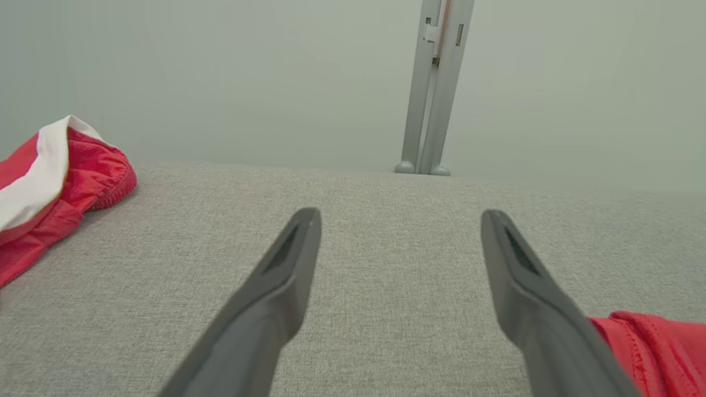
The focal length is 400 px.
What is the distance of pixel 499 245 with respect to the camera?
0.295 feet

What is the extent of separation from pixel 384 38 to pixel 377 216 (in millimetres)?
429

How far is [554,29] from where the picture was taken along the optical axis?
2.175 ft

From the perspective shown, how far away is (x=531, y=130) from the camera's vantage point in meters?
0.754

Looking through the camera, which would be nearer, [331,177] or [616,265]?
[616,265]

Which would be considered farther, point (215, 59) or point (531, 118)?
point (531, 118)

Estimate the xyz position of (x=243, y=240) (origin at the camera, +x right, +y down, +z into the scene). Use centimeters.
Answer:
(-8.4, 3.2, 31.8)

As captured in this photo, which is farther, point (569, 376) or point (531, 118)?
point (531, 118)

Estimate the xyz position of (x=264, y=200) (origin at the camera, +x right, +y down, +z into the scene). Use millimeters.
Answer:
(-81, 2, 375)

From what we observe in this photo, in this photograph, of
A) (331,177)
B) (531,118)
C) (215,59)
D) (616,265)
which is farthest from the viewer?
(531,118)

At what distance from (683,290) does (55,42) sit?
0.879 meters

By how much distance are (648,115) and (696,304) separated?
61.6 cm

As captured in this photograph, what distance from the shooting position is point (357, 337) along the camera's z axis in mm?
241

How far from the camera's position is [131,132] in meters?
0.738

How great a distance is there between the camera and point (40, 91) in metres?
0.694

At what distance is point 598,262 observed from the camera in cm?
31.8

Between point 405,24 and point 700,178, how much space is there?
0.746 m

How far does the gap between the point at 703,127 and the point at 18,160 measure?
3.569 ft

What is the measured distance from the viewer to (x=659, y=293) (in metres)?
0.288

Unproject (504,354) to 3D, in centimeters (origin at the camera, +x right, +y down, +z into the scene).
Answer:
(9.1, 9.5, 23.4)

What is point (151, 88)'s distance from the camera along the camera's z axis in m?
0.702

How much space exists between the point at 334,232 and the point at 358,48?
0.452 m

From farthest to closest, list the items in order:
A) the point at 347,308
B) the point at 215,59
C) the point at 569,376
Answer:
the point at 215,59 → the point at 347,308 → the point at 569,376
